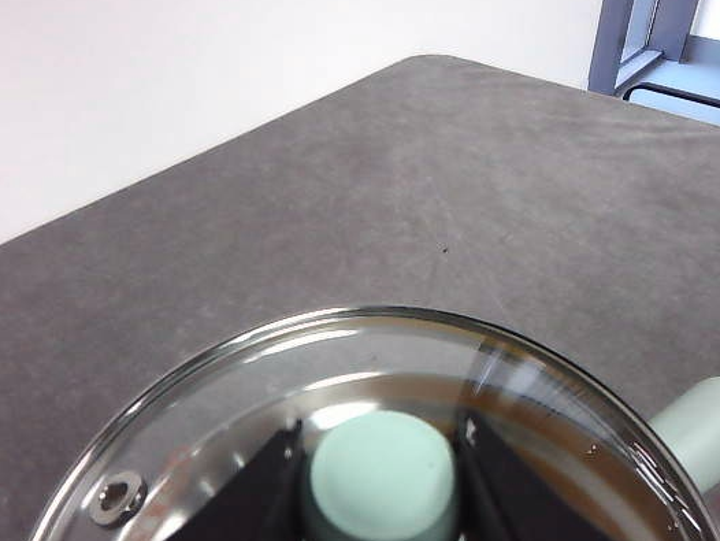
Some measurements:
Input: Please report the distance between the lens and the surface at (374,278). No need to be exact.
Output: approximately 48 cm
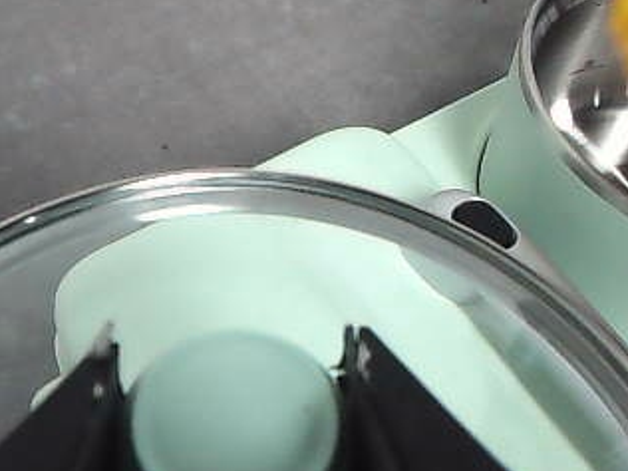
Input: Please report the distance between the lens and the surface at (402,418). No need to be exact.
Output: approximately 10 cm
